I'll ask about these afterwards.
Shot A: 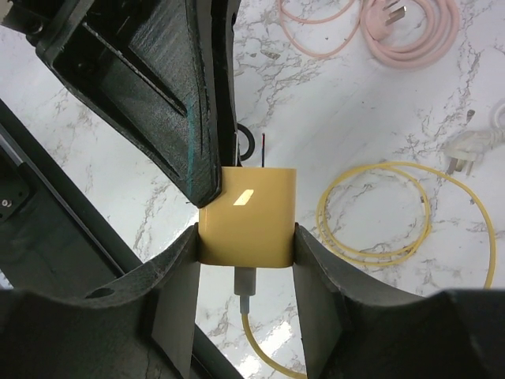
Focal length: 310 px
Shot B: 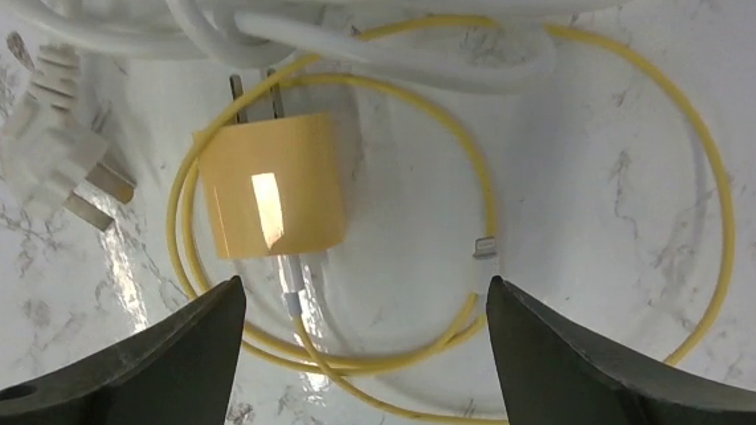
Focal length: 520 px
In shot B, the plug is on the left.
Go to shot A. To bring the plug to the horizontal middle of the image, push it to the left.
